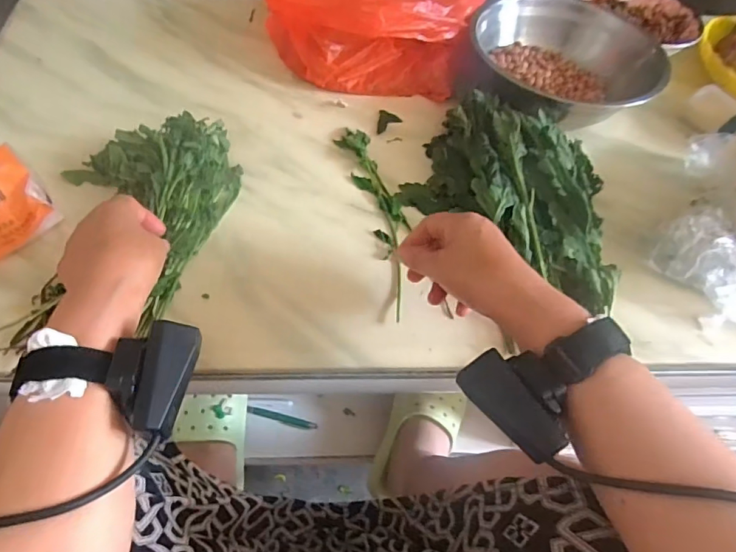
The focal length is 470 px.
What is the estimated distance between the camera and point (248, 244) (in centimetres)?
48.0

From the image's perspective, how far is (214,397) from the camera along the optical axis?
64.3cm

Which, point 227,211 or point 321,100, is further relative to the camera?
point 321,100

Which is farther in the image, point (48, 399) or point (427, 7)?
point (427, 7)

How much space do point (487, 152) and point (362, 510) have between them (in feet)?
1.315

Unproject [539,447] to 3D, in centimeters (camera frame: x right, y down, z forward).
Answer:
(10.1, 10.2, 28.8)

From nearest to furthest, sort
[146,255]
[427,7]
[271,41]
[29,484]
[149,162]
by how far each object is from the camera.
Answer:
[29,484]
[146,255]
[149,162]
[427,7]
[271,41]

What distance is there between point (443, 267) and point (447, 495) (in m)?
0.194

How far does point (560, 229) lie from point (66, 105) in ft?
1.980

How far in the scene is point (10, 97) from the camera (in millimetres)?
549

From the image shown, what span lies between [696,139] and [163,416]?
679 mm

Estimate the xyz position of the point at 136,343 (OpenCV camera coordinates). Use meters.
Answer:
(-0.147, 0.042, 0.282)

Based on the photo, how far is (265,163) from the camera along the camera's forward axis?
1.785 ft

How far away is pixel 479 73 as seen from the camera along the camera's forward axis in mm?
645

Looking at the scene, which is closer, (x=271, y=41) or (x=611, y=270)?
(x=611, y=270)

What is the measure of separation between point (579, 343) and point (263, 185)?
366mm

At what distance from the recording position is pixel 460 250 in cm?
36.9

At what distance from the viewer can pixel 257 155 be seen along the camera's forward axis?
0.547 meters

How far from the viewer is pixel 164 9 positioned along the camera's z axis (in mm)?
684

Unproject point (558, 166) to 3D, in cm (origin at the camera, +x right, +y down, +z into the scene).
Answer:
(19.7, -11.4, 51.6)

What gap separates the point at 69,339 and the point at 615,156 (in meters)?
0.664

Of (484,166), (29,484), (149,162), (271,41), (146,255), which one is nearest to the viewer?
(29,484)

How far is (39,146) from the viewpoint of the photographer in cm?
51.6
